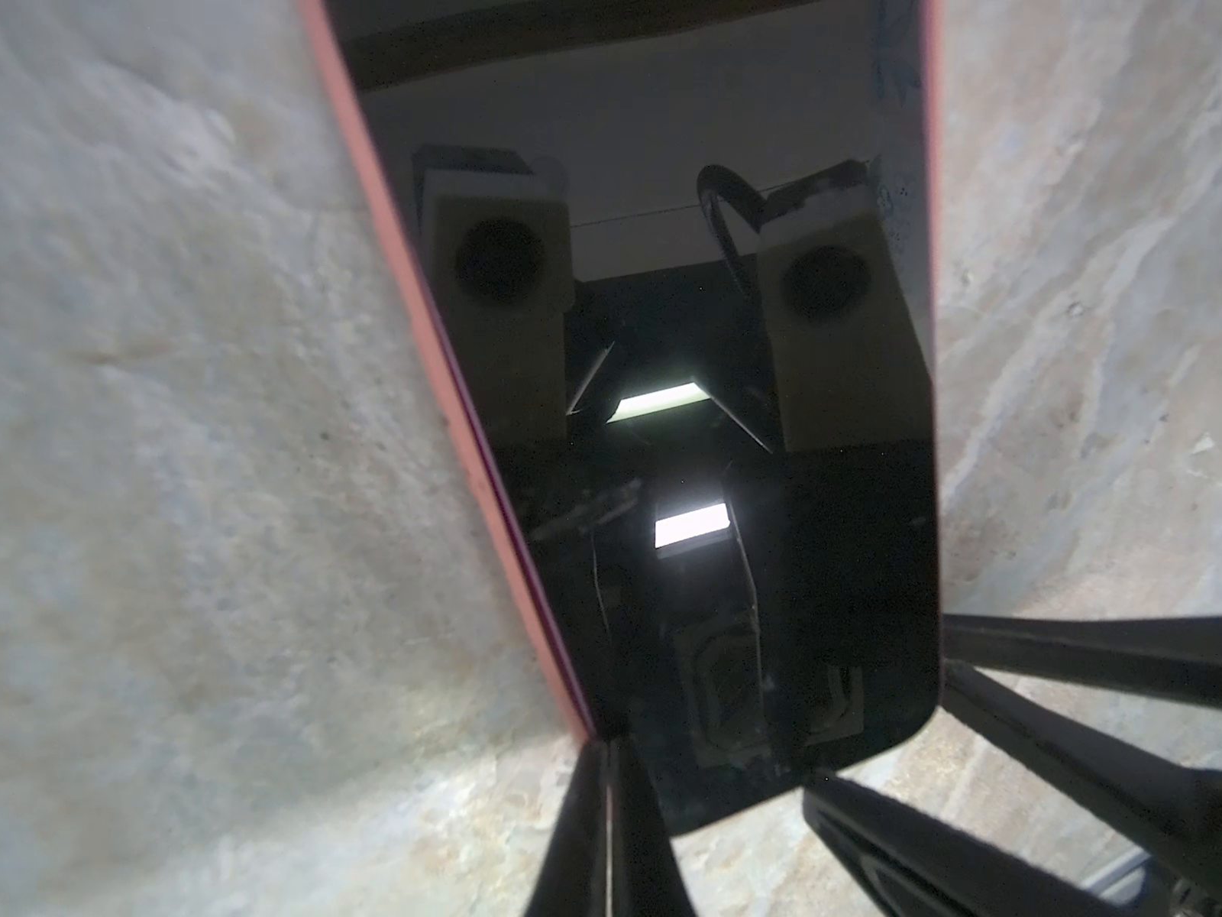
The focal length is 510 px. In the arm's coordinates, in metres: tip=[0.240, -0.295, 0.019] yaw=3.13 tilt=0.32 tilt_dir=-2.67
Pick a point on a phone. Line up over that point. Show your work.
Phone: at (680, 238)
Where the gripper would land: (586, 720)
Offset right in the picture ≈ 0.015 m
Offset up in the picture ≈ 0.085 m
Picture right, in the arm's axes = (cos(yaw), sin(yaw)) = (cos(3.13), sin(3.13)) = (-1.000, 0.012)
Picture up, in the arm's axes = (-sin(yaw), cos(yaw)) = (-0.012, -1.000)
Move = offset right × picture right + offset up × picture up = 0.015 × (-1.000, 0.012) + 0.085 × (-0.012, -1.000) = (-0.016, -0.085) m
Target = tip + move = (0.240, -0.295) + (-0.016, -0.085) = (0.224, -0.380) m
Length of the move = √((-0.016)² + (-0.085)²) = 0.086 m
Already lined up (within 0.02 m)? 0.086 ≥ 0.02, so no
